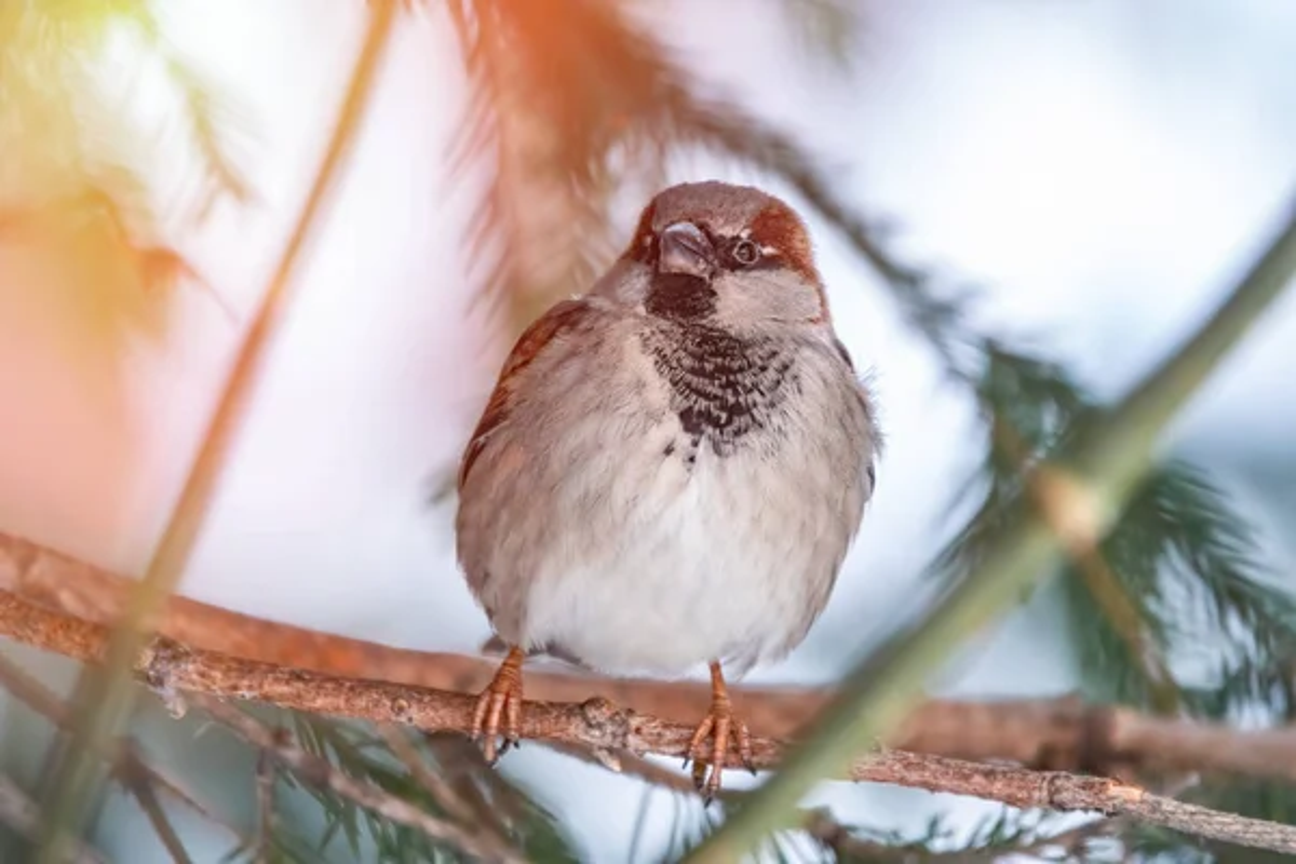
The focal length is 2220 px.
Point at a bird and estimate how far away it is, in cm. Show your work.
Position in the image: (668, 465)
Opposite edges: (491, 763), (767, 193)
Span in pixels = √((767 - 491)² + (763 - 193)²) = 633 px
Physical span ≈ 11.0 cm
Distance = focal length × physical span / span in pixels = 2220 × 11.0 / 633 = 38.6 cm
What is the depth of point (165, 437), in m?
0.32
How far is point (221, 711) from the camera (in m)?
0.35
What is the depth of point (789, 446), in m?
0.38
